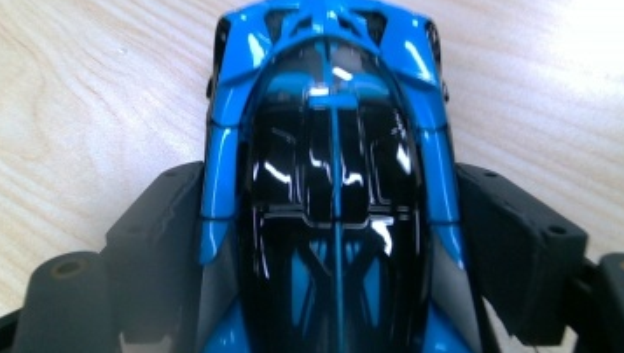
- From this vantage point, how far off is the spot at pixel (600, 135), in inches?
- 5.1 in.
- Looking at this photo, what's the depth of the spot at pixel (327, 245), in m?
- 0.073 m.
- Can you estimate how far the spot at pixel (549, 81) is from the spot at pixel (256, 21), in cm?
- 10.9 cm.
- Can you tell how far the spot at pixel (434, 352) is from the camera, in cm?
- 7.0 cm.
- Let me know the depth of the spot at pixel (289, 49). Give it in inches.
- 3.3 in.
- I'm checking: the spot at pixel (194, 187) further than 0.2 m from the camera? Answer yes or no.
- No.
